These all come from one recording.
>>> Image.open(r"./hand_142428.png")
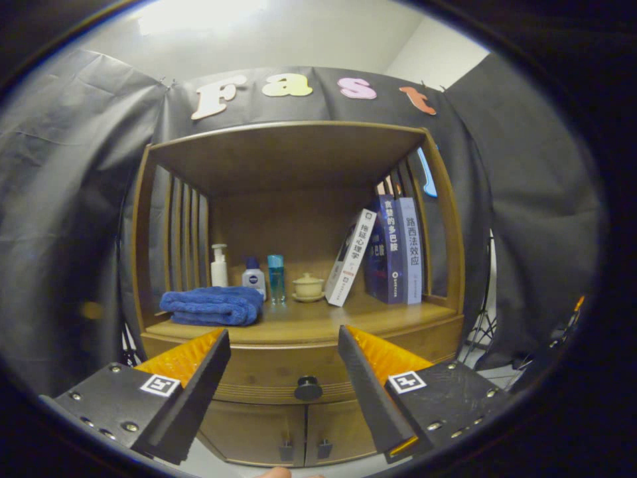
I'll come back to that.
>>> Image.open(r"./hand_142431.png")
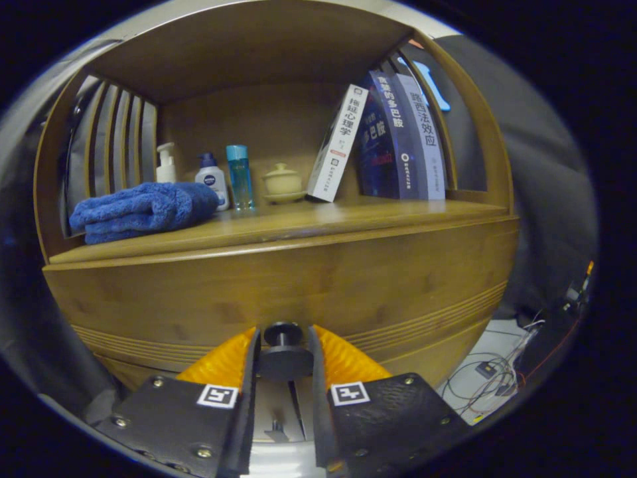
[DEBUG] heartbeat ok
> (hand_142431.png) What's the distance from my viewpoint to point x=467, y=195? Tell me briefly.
24.4 centimetres.
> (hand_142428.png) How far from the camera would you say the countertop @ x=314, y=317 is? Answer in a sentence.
I'd say 38.6 centimetres.
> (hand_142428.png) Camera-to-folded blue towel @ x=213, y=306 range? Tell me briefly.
Depth: 31.5 centimetres.
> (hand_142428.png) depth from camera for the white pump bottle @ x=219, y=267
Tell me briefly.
Approximately 52.2 centimetres.
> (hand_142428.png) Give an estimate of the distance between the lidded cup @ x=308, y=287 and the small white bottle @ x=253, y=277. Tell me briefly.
Straight line: 14.9 centimetres.
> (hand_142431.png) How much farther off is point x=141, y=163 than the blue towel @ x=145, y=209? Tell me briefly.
14.7 centimetres.
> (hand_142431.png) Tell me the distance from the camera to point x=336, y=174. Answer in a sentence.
I'd estimate 31.3 centimetres.
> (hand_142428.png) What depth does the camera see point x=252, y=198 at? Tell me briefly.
Estimated at 64.3 centimetres.
